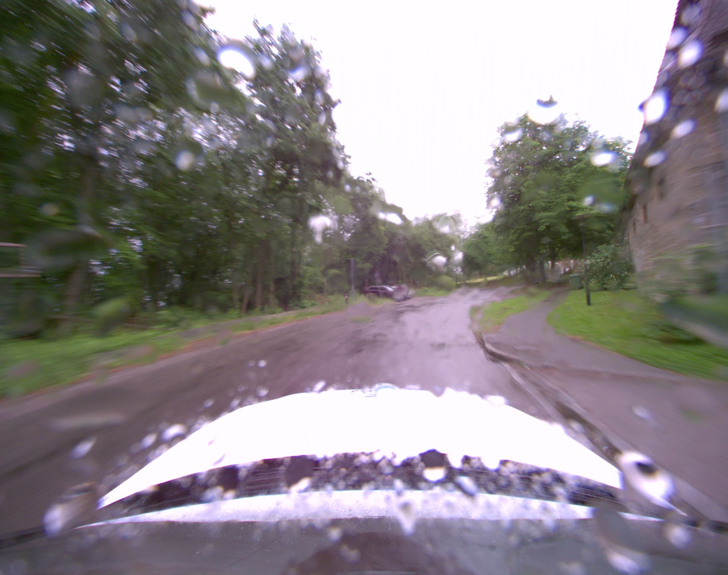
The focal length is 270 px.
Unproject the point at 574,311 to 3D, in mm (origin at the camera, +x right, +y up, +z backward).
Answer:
(6847, -848, -9087)

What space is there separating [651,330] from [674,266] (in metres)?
1.26

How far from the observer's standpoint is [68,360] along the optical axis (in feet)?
16.0

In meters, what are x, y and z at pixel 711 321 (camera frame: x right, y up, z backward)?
(6.06, -0.62, -4.83)

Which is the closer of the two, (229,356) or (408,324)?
(229,356)

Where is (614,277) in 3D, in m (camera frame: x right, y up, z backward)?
(13.33, 0.43, -14.80)

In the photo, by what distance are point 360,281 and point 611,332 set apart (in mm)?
39966

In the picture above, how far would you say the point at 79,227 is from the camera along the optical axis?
10104 mm

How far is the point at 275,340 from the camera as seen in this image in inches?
309

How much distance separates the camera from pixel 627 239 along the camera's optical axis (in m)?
15.5

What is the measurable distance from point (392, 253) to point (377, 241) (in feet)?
10.8

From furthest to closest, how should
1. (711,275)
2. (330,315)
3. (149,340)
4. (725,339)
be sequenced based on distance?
(330,315) > (149,340) > (711,275) > (725,339)

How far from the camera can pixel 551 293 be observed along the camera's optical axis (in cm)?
1786

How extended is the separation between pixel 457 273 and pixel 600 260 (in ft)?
207

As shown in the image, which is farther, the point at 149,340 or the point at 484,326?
the point at 484,326

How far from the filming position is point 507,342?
638 centimetres

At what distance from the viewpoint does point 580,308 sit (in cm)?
948

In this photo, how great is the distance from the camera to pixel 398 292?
2829 cm

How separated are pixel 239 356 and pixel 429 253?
52.0m

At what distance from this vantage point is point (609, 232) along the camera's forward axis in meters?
26.9

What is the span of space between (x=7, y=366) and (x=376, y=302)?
17850mm

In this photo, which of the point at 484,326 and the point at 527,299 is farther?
the point at 527,299

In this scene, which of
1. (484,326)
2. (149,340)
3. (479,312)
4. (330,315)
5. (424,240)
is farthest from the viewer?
(424,240)
